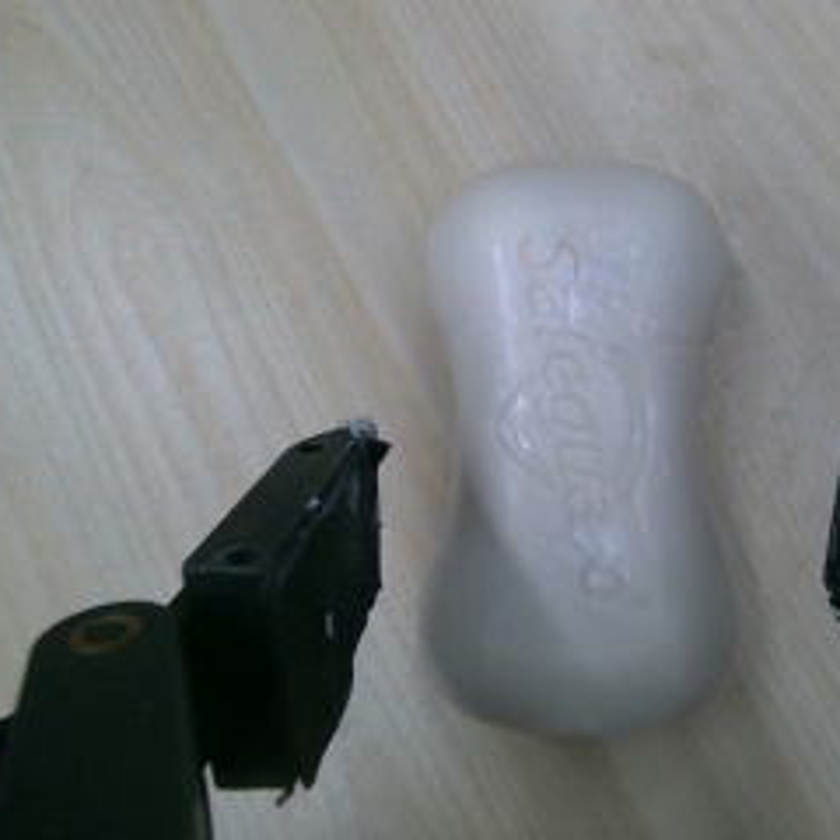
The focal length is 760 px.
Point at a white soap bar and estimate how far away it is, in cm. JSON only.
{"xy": [579, 264], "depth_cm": 11.8}
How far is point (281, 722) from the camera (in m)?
0.070
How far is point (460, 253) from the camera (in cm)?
12.2
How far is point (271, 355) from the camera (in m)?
0.147
